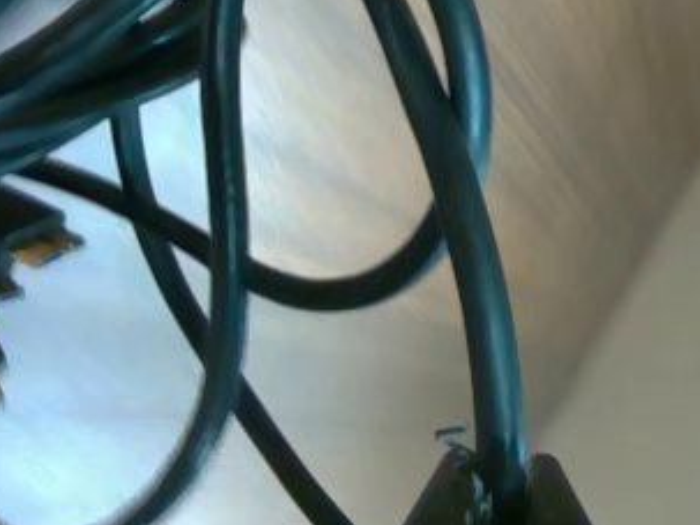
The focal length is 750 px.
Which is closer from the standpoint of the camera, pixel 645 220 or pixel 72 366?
pixel 72 366

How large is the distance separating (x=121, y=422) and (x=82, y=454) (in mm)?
18

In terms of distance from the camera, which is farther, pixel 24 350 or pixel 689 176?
pixel 689 176

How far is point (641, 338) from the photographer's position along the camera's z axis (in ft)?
2.892

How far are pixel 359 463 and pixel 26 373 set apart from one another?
29.1 centimetres

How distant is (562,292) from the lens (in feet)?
2.301

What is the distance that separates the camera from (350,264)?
0.410 metres

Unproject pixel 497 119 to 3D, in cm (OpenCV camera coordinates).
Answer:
(9.1, -8.8, 45.0)

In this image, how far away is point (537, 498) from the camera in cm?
7.6

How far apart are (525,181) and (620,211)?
0.242 meters

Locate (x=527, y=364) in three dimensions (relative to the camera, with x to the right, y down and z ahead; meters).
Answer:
(0.174, 0.099, 0.719)

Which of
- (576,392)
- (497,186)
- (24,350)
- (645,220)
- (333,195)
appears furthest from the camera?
(576,392)

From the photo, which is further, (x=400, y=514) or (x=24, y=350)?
(x=400, y=514)

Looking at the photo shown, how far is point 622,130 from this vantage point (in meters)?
0.613

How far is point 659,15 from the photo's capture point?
0.555m

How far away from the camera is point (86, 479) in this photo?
34.5cm

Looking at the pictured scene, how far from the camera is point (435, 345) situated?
539mm

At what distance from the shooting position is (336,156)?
0.357m

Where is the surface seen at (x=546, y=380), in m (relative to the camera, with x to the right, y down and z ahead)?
(0.214, 0.129, 0.800)

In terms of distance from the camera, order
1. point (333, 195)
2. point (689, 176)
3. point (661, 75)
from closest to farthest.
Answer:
point (333, 195)
point (661, 75)
point (689, 176)

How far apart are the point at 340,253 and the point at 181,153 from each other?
0.414 feet

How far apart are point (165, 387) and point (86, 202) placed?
10.9 centimetres

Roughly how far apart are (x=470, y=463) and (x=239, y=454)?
0.350 meters
